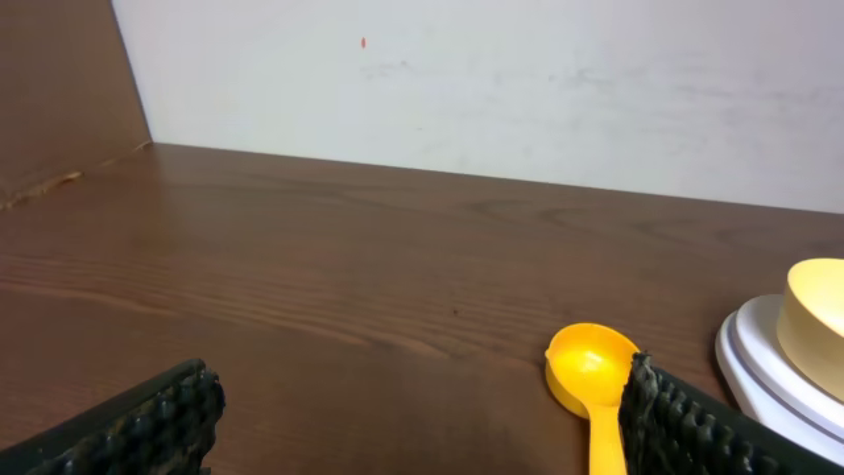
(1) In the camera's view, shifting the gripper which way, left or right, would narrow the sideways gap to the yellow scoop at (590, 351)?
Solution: right
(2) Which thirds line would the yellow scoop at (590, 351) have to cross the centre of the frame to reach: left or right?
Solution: left
